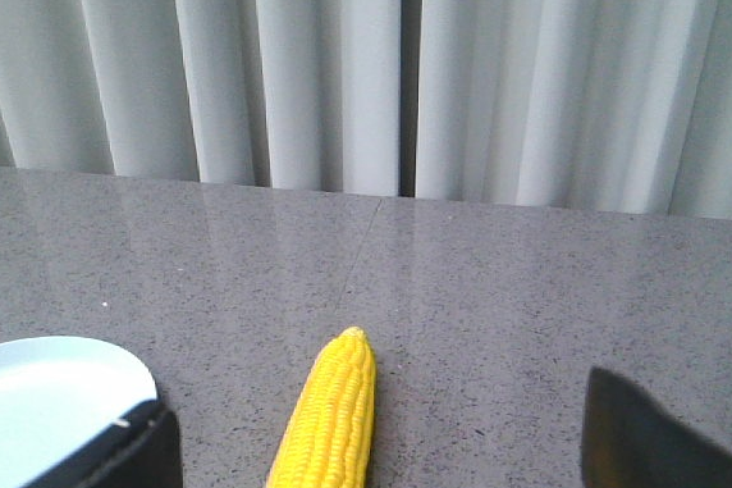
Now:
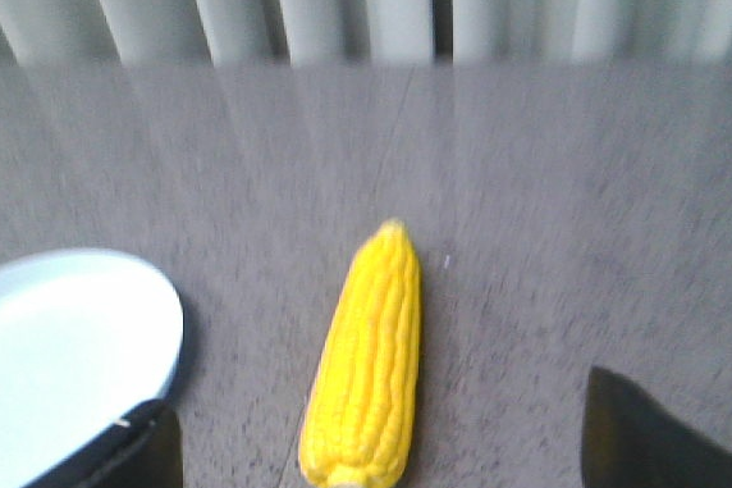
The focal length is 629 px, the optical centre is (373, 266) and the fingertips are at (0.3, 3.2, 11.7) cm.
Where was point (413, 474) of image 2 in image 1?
out of view
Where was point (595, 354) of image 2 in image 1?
[525, 453]
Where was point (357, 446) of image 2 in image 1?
out of view
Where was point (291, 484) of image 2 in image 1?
out of view
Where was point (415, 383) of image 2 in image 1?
[366, 463]
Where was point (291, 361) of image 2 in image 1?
[252, 447]
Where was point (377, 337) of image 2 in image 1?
[335, 417]
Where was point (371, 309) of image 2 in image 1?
[332, 394]
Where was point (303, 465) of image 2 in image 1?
out of view
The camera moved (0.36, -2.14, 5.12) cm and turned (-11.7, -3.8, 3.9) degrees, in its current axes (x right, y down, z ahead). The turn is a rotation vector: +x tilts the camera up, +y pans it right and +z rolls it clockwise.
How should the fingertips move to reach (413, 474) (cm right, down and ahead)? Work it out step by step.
Match in image 1: out of view, so can't triangulate
Estimated depth ≈ 30.5 cm
Right of the camera = (x - centre x) * depth / focal length = (413 - 373) * 30.5 / 629 = 1.9 cm
Down from the camera = (y - centre y) * depth / focal length = (474 - 266) * 30.5 / 629 = 10.1 cm
Offset = (right, down, depth) - fingertips = (1.9, 10.1, 30.5) - (0.3, 3.2, 11.7) = (1.6, 6.9, 18.8) cm
Is that point where the fingertips would close? no
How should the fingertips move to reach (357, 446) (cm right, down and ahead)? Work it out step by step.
Match in image 1: out of view, so can't triangulate
Estimated depth ≈ 27.0 cm
Right of the camera = (x - centre x) * depth / focal length = (357 - 373) * 27.0 / 629 = -0.7 cm
Down from the camera = (y - centre y) * depth / focal length = (446 - 266) * 27.0 / 629 = 7.7 cm
Offset = (right, down, depth) - fingertips = (-0.7, 7.7, 27.0) - (0.3, 3.2, 11.7) = (-1.0, 4.5, 15.3) cm
Is that point where the fingertips would close? no
